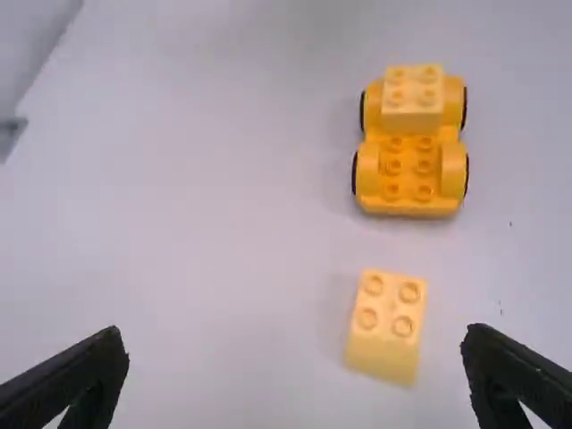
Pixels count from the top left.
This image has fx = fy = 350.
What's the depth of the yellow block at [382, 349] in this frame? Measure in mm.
157 mm
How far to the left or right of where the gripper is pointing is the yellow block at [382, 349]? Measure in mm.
right by 39 mm
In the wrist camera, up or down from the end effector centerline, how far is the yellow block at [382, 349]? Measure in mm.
down by 50 mm
